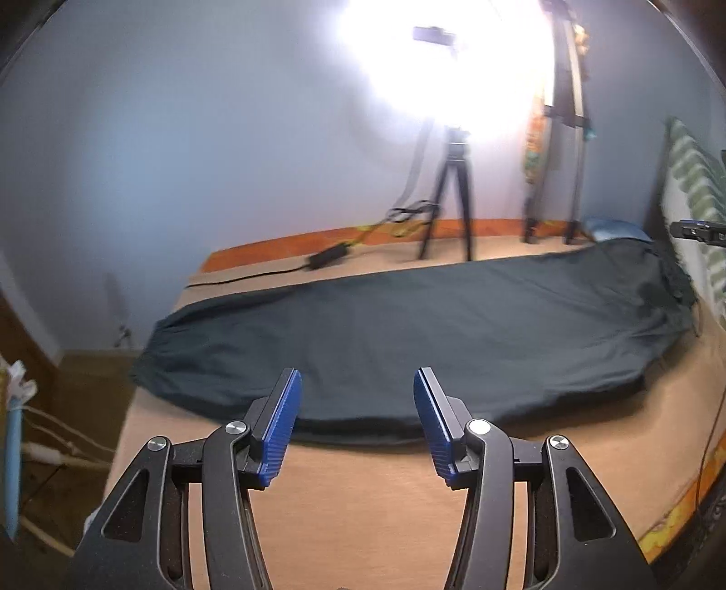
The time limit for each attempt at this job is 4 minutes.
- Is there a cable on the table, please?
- Yes, a black cable runs along the back of the table.
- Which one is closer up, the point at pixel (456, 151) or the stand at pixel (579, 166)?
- Measured from the camera, the closer of the point at pixel (456, 151) and the stand at pixel (579, 166) is the point at pixel (456, 151).
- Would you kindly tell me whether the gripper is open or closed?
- It is open.
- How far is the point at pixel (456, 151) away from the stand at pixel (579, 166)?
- The distance of the point at pixel (456, 151) from the stand at pixel (579, 166) is about 40.6 cm.
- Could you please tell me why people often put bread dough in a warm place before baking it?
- Warmth helps the yeast work faster, so the dough rises well.
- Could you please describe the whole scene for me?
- A long piece of dark grey fabric lies across a tan table with orange edging, and a two-fingered gripper with blue pads reaches in from the bottom. Behind the fabric, a black tripod and a bright glow stand out against a bluish wall. A black cable with a small dark box on it runs along the back of the table.
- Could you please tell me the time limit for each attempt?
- 4 minutes
